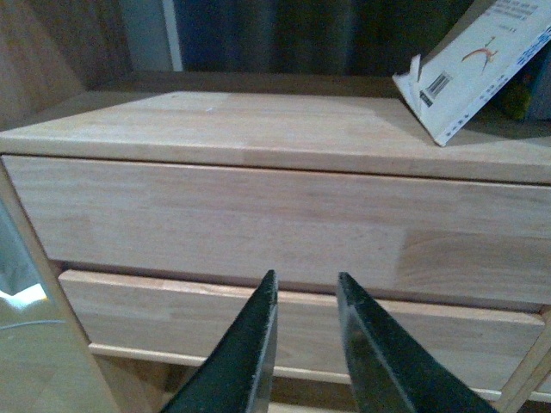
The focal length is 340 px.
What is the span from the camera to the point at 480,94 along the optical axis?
0.26 meters

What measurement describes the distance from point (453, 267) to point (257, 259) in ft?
0.61

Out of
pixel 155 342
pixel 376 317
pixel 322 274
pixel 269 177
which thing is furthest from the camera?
pixel 155 342

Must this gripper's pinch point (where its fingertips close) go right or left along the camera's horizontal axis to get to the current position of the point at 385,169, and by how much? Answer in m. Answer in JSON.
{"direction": "right", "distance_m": 0.080}

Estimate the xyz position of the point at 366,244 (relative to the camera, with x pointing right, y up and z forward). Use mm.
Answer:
(84, -31, 317)

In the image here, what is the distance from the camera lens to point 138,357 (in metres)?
0.47

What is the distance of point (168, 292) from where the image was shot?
0.39m

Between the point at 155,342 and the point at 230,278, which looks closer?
the point at 230,278

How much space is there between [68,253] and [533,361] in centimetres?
52.8

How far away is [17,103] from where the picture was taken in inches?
13.16

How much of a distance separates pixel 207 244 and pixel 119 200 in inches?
3.69

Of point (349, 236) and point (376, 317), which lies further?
point (349, 236)

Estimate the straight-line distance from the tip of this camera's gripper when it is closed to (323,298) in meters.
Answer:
0.28

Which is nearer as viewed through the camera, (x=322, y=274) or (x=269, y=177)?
(x=269, y=177)

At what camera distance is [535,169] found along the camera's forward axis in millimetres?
262

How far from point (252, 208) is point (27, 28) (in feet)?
0.95

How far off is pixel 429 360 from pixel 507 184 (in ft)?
0.87

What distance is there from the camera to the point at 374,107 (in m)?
0.38

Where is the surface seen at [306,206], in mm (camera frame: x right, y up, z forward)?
(28, 4, 302)

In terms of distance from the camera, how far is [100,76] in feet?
1.51

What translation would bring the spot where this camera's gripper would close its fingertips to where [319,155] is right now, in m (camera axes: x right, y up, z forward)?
(0.027, 0.067, 0.176)

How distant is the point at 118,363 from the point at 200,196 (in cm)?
40.0

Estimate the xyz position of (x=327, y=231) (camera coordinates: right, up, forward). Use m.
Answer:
(0.048, -0.019, 0.314)

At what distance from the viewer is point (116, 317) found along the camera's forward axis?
1.400 feet

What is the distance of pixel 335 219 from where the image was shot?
1.004 ft

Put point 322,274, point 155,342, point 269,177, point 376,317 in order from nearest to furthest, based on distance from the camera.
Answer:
point 376,317 < point 269,177 < point 322,274 < point 155,342

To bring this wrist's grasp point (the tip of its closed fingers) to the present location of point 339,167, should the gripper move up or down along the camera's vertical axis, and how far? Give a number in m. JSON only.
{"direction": "up", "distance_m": 0.057}
